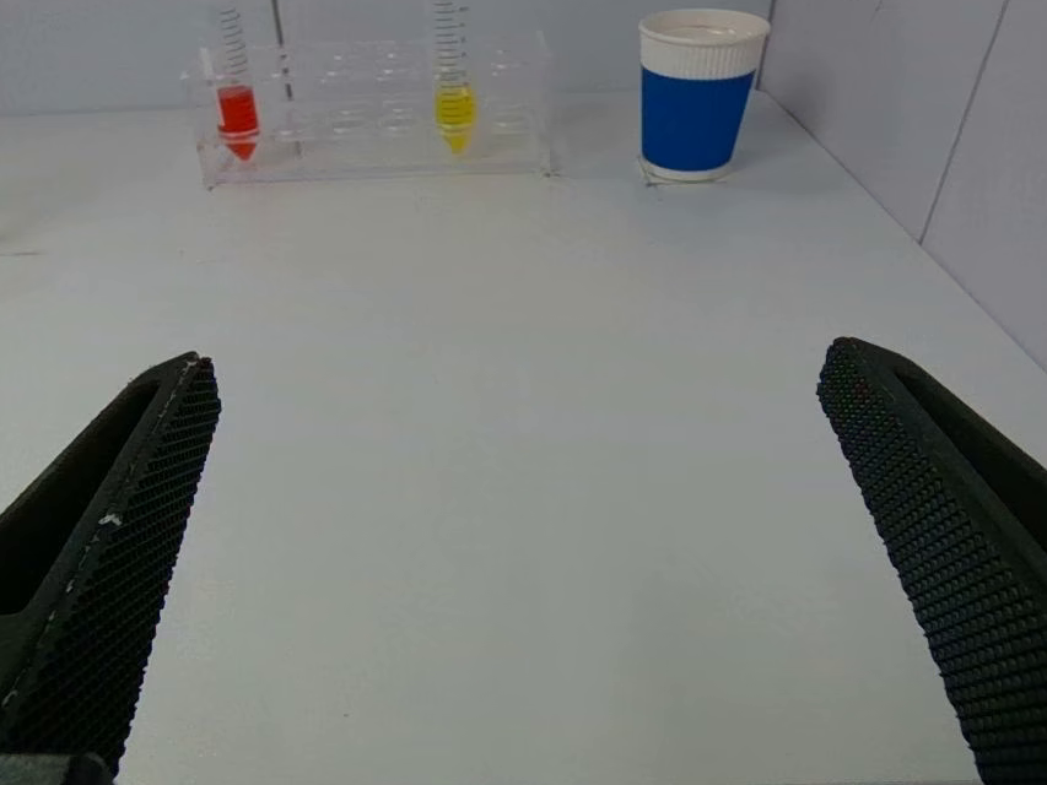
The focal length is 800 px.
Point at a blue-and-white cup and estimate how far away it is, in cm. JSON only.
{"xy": [700, 42], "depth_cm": 45.8}
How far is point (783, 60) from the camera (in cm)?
62.4
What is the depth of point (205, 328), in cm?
40.4
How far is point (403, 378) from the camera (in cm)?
36.5
